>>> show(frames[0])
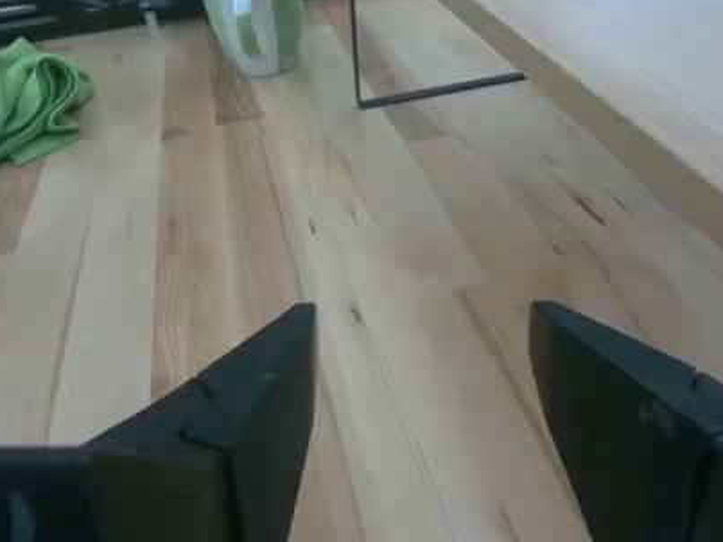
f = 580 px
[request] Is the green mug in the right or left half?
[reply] Left
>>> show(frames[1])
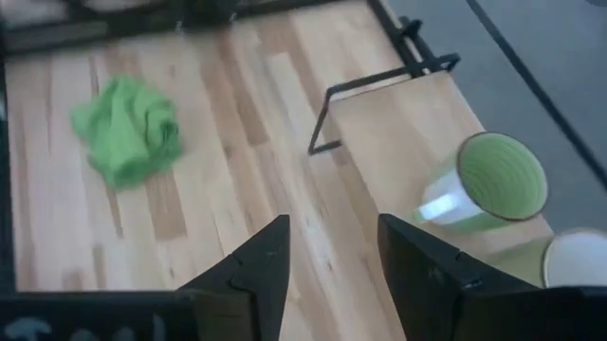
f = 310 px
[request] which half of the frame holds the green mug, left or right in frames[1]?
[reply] Right
